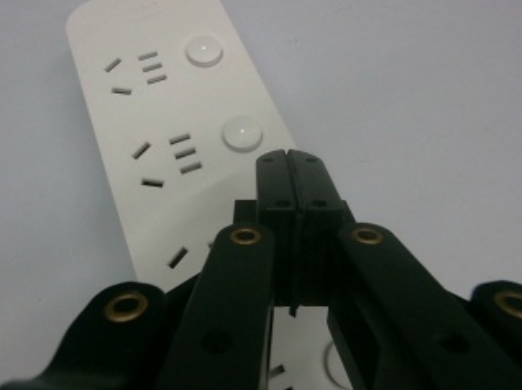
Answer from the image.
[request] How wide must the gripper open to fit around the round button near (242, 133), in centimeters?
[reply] 1.4 cm
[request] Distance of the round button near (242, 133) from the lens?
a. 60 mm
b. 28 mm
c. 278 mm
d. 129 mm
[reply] d
